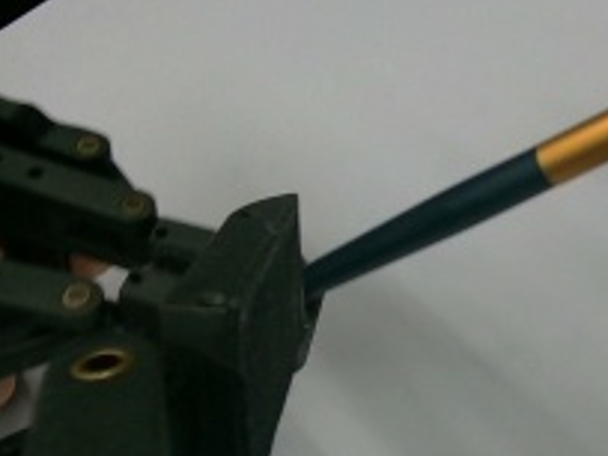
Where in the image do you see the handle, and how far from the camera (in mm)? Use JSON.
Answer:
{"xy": [433, 219], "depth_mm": 108}

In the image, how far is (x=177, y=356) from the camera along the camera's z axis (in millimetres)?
72

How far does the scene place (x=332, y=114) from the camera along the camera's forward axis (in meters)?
0.274

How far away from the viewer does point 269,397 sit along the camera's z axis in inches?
3.26

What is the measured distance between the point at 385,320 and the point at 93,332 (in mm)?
92

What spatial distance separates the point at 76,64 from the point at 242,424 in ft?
1.171

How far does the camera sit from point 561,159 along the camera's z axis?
3.63 inches

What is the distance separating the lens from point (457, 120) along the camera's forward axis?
24.3 cm

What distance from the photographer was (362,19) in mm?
309

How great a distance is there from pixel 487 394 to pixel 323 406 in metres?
0.049

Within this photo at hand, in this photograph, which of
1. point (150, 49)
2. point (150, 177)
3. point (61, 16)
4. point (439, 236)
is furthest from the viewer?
point (61, 16)

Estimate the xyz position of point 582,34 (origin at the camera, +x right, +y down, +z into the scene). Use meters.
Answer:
(0.112, -0.078, 0.245)

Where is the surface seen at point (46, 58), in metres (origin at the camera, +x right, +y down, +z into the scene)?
(-0.150, -0.101, 0.407)

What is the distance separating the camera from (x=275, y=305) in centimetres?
8.5

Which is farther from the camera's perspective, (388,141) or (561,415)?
(388,141)

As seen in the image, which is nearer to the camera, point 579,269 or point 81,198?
point 81,198

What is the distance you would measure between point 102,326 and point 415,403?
0.289ft

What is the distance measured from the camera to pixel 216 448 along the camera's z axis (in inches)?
2.95
